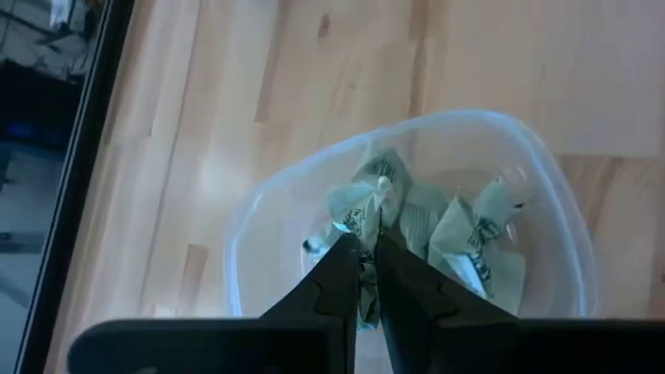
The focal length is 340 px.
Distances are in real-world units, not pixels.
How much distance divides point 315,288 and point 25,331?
16.68 inches

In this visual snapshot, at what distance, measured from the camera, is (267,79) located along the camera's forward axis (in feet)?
0.797

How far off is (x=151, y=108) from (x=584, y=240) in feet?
1.129

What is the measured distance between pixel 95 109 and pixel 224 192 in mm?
225

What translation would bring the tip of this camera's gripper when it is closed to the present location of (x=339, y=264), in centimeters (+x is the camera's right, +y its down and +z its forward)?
(-0.9, -0.1, -2.8)

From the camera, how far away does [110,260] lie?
30.7cm

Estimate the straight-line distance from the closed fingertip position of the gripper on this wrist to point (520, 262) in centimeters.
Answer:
7.5

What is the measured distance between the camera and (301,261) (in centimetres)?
19.9

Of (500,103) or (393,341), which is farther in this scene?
(500,103)

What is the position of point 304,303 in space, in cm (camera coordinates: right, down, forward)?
(-0.6, 2.1, 6.2)

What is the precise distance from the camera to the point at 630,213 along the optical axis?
12.9cm

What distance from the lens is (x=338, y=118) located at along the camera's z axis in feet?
0.673

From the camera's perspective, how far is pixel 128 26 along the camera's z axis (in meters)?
0.371

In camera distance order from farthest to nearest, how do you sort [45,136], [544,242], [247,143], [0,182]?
[0,182] → [45,136] → [247,143] → [544,242]

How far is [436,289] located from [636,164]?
119 millimetres

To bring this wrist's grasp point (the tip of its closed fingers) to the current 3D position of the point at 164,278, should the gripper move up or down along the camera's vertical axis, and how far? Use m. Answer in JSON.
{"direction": "down", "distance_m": 0.051}

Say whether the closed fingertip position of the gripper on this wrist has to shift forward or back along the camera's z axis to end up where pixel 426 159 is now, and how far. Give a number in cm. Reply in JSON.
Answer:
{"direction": "forward", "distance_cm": 6.2}

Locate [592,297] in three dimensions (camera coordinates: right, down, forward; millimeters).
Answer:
(100, 42, 130)

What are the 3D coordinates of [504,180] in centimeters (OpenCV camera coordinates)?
(7.7, -0.5, 15.2)

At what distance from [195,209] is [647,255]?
261 millimetres

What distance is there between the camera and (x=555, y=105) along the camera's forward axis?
14.8 cm

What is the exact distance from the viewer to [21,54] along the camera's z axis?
7.277ft

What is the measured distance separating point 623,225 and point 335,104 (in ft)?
0.502

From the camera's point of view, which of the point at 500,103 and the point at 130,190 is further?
the point at 130,190

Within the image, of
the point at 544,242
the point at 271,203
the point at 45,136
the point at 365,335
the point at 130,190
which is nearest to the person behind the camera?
the point at 544,242

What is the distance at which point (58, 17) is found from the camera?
7.760 feet
